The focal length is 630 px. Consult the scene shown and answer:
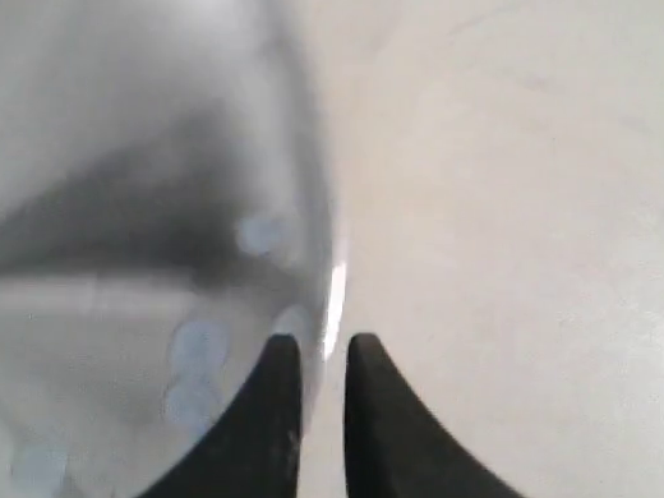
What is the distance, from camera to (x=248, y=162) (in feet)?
0.490

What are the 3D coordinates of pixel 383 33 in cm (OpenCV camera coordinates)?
(1.3, -5.2, 15.1)

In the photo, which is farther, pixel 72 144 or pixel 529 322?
pixel 529 322

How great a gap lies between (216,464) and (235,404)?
0.015 metres

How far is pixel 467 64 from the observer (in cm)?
15.9

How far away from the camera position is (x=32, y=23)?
0.132 metres

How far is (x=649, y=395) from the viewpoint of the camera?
20.3cm

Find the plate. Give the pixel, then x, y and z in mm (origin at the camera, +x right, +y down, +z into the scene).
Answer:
[77,124], at (-57, -28, 141)

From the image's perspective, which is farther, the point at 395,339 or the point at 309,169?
the point at 395,339

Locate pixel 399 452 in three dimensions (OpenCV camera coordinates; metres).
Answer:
(0.008, 0.025, 0.079)

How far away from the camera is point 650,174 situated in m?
0.181

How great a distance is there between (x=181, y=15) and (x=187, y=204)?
4.3cm

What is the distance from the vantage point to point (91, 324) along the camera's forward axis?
155 mm

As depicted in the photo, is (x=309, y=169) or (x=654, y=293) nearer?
(x=309, y=169)

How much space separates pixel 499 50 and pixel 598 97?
0.033 m

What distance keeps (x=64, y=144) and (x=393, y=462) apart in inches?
4.15

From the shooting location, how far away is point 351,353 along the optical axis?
109 millimetres

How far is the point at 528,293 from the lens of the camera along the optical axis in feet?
0.598
